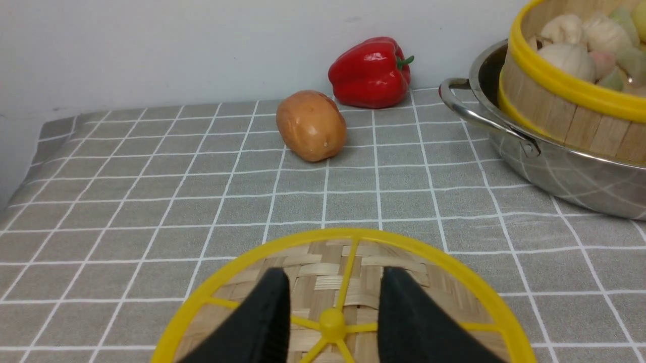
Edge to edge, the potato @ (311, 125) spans 5.5cm.
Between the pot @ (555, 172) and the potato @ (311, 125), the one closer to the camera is the pot.
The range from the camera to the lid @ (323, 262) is 30.0cm.
